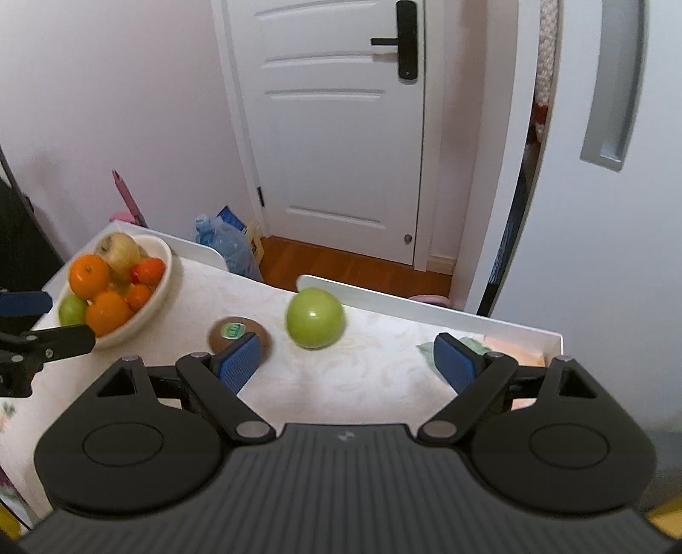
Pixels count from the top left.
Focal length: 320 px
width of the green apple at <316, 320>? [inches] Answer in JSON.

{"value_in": 2.1}

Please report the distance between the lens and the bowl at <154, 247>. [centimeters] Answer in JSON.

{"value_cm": 39.9}

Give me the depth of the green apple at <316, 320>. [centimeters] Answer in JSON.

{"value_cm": 27.7}

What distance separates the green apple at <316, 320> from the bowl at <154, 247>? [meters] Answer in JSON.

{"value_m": 0.285}

